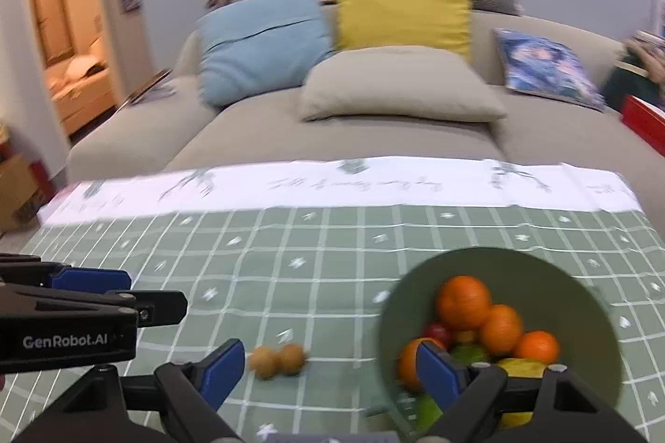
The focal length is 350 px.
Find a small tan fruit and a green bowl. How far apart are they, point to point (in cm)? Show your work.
Small tan fruit: at (293, 357), depth ≈ 29.2 cm
Green bowl: at (548, 300), depth ≈ 26.9 cm
Offset in the image plane ≈ 23.0 cm
Depth offset = 29.2 - 26.9 = 2.3 cm
Distance = √(offset in the image plane² + depth offset²) = √(23.0² + 2.3²) = 23.1 cm
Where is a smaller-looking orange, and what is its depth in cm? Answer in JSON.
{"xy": [541, 347], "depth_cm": 25.0}
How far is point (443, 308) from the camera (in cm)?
28.4
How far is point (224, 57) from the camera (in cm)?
92.4
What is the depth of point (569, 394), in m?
0.07
